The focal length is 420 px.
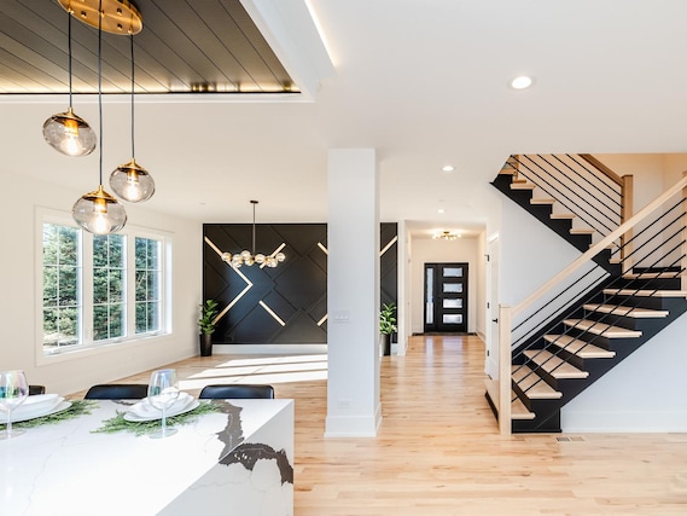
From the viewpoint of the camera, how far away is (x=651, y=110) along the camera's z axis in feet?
9.63

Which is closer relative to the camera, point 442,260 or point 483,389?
point 483,389

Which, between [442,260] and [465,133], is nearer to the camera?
[465,133]

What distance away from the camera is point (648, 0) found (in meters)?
1.80

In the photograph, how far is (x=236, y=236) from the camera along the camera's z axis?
8776 mm

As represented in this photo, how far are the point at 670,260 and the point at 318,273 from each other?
5.90 metres

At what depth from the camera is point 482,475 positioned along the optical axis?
3079 mm

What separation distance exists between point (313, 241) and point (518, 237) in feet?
14.6

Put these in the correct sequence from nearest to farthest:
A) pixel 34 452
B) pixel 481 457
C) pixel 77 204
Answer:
pixel 34 452, pixel 77 204, pixel 481 457

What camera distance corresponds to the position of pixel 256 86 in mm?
2700

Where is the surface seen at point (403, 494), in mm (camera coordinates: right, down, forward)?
(417, 1627, 2840)

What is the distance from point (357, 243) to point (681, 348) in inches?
130

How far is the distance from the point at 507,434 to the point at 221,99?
12.1 ft

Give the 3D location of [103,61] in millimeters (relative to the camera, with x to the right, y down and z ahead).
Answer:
(-1362, -1118, 2409)

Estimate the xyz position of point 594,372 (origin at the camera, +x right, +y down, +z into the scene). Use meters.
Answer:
(2.27, 1.03, 3.66)

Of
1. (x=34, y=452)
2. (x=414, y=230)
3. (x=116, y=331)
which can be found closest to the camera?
(x=34, y=452)

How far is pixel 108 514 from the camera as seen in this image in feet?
3.67

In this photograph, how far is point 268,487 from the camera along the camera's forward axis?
1.88 metres

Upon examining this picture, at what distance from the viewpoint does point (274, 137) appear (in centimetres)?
359

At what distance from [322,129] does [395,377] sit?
13.6 ft

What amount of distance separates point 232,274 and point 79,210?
22.3 feet

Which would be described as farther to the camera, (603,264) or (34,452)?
(603,264)

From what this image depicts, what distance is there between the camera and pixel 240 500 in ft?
5.27
